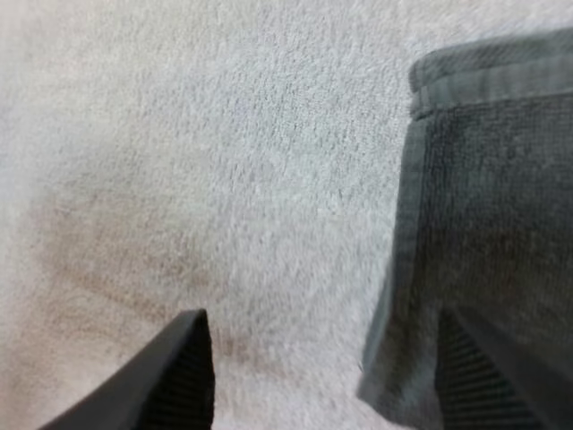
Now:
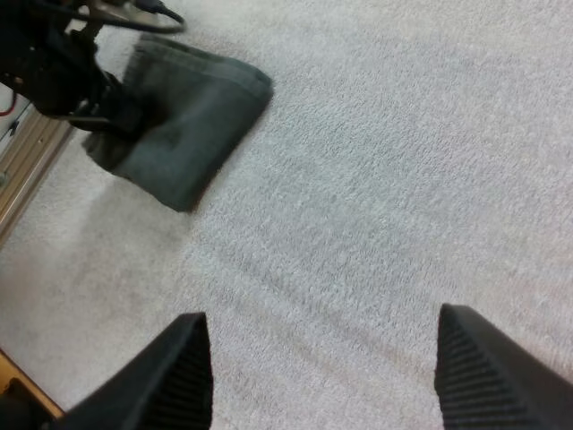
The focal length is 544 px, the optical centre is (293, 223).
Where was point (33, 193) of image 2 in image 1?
out of view
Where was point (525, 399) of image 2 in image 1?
on the gripper
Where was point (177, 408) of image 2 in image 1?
on the gripper
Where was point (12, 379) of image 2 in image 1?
out of view
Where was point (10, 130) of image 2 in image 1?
out of view
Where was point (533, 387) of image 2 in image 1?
on the gripper
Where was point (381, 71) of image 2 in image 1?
out of view
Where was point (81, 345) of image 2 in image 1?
out of view
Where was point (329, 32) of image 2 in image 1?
out of view
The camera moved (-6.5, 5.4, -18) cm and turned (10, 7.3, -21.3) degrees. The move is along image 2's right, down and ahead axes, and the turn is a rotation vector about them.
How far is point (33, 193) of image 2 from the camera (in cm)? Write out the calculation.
Match in image 1: out of view, so can't triangulate
Estimated depth ≈ 61.8 cm
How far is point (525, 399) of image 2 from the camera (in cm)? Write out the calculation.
Match in image 1: it moves with the camera, so can't triangulate
Estimated depth ≈ 8.2 cm
